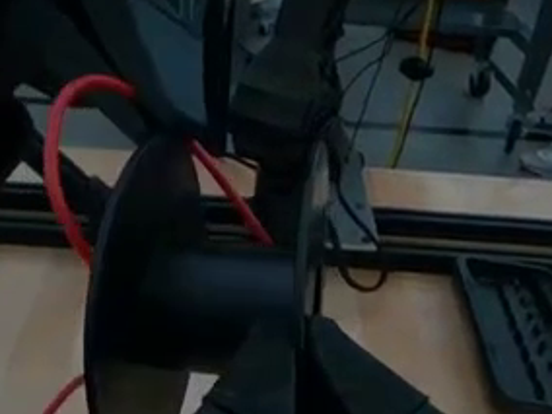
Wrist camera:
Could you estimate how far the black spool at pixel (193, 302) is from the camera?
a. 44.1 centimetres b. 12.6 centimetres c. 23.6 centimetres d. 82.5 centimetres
b. 12.6 centimetres

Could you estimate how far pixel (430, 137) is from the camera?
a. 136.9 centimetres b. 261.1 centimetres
b. 261.1 centimetres

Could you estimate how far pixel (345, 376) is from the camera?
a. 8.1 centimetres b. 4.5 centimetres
a. 8.1 centimetres

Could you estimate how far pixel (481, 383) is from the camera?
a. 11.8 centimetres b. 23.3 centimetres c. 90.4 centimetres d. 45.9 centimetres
d. 45.9 centimetres

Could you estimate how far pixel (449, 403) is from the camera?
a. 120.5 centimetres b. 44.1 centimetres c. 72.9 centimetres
b. 44.1 centimetres

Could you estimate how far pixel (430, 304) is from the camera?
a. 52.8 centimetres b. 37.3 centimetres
a. 52.8 centimetres

